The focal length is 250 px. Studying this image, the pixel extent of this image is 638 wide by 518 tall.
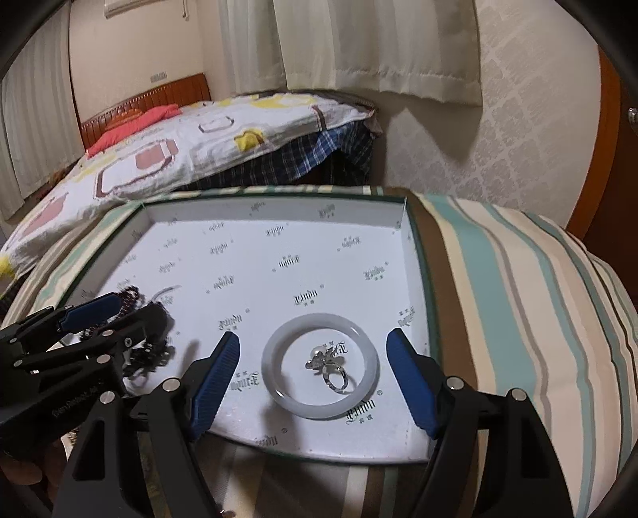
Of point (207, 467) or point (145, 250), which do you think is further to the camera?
point (145, 250)

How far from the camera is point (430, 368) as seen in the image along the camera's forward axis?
80mm

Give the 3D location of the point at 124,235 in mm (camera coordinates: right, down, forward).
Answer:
(-239, -48, 242)

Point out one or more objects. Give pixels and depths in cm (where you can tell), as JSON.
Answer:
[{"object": "striped cushion", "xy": [518, 298], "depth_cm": 16.0}, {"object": "white box lid tray", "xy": [275, 207], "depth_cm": 24.3}, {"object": "patterned quilt", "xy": [179, 139], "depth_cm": 56.9}, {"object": "pale jade bangle", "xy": [279, 346]}, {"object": "silver pearl ring", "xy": [331, 367]}]

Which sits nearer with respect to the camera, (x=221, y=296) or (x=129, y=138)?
(x=221, y=296)

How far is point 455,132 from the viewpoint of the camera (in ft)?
1.74

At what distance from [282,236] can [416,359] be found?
0.18 m

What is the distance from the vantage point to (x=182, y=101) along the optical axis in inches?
68.73

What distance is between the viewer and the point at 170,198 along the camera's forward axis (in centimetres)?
25.8

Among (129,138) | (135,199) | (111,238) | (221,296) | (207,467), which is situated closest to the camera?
(207,467)

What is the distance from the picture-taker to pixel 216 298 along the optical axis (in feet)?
0.62

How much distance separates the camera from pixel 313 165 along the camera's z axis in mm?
672

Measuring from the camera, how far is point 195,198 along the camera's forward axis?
25.2cm

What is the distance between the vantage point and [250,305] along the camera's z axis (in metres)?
0.18

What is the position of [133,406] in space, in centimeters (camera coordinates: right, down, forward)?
(-6.5, 4.9, 6.1)

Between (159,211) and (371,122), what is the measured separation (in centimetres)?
74.4

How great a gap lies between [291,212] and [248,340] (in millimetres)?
138

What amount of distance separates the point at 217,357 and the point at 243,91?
152.1 cm
